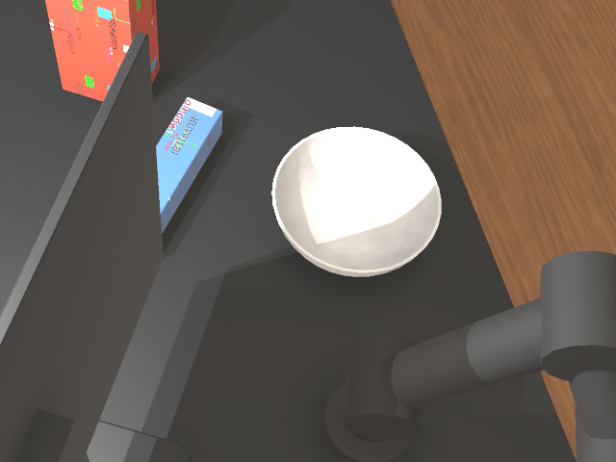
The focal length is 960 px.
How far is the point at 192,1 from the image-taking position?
1.156m

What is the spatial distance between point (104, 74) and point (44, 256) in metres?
0.521

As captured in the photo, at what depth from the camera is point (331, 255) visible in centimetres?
99.7

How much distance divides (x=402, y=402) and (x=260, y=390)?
18.7 cm

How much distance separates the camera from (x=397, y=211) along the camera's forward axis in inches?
40.32

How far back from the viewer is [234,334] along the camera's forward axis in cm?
94.9

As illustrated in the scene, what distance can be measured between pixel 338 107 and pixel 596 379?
0.530m

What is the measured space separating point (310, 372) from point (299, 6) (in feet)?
1.547

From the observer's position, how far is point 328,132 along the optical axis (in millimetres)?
1005

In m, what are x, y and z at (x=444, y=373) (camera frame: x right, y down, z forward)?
(0.104, 0.110, 0.738)

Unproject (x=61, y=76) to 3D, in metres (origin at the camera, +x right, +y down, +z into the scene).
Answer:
(-0.268, -0.168, 1.053)

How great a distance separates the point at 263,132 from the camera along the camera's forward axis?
107.2cm

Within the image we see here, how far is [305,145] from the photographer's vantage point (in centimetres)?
100.1

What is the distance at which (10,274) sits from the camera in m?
0.958

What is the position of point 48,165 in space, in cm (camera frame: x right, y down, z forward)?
(-27.4, -7.0, 102.4)

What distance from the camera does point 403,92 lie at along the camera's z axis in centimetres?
112.0

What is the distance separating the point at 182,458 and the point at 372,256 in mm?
285

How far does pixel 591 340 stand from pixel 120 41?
572 mm
